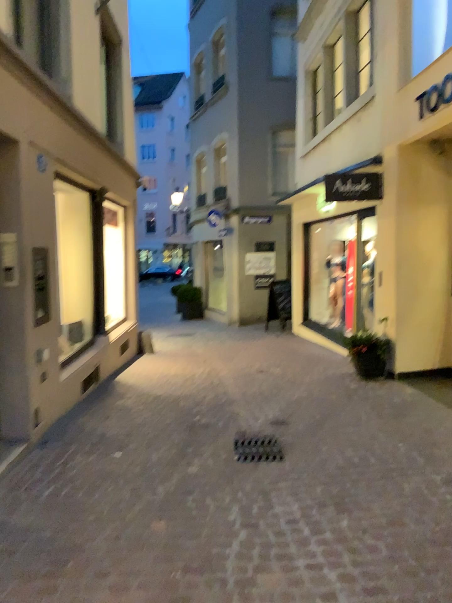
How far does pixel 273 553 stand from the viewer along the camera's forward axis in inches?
94.6

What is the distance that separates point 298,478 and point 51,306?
8.46 ft

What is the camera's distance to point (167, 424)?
4.46 m

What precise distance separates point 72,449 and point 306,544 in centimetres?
208

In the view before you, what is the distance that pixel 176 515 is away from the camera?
9.24ft

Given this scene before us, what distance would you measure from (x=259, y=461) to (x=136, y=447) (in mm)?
962

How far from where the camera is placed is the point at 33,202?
13.5 feet

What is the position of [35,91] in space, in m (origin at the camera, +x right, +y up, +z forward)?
(-1.55, 1.66, 4.08)

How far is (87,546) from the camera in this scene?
2.47 m

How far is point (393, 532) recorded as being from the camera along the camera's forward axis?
2568 millimetres

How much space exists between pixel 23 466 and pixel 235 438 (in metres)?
1.62

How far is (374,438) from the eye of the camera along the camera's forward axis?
4035mm

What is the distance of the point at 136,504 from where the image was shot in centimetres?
295

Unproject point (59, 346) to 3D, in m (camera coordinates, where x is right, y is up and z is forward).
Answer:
(-1.52, -0.47, 4.56)

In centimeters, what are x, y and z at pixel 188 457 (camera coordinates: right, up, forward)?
(-28, -122, 376)

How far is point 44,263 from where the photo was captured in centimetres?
440

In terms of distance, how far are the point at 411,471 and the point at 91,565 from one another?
2.12m
